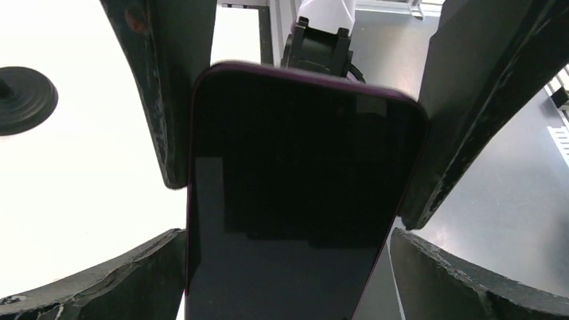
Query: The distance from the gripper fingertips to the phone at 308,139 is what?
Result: 5.4 cm.
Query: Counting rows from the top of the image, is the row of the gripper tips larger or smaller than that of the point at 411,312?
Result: Smaller.
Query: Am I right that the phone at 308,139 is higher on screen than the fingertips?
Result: Yes.
